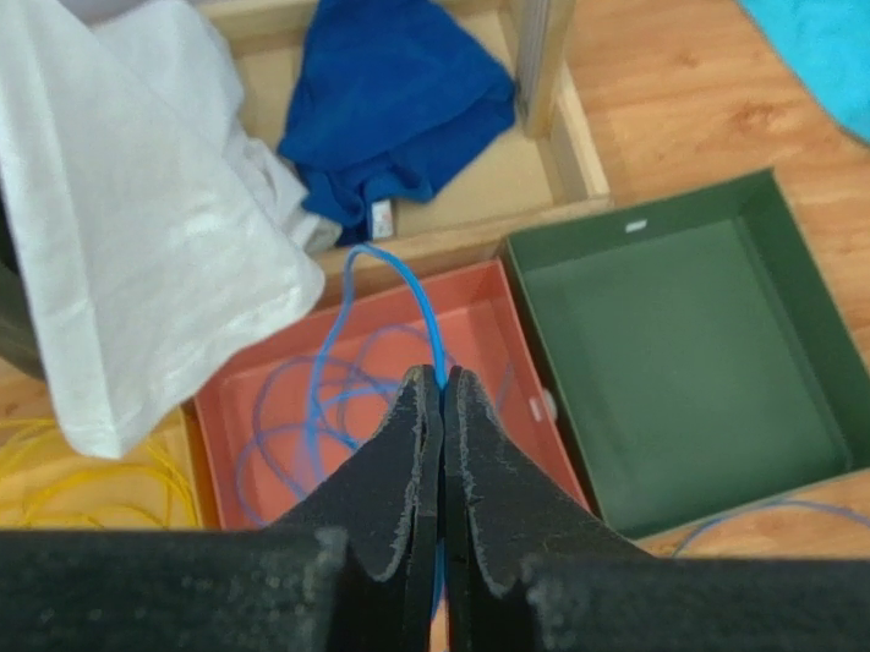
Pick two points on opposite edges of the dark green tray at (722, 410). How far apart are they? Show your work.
Physical span ~ 20.0 cm
Edges: (658, 200), (749, 502)
Apparent span = sqrt((749 - 658)**2 + (502 - 200)**2) = 315 px
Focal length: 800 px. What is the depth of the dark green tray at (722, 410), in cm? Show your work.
Distance from the camera = focal length * physical span / apparent span = 800 * 20.0 / 315 = 50.8 cm
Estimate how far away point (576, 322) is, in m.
0.54
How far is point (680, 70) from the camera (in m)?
0.62
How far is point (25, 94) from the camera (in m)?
0.20
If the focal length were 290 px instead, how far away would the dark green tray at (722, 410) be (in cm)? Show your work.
Distance from the camera = focal length * physical span / apparent span = 290 * 20.0 / 315 = 18.4 cm
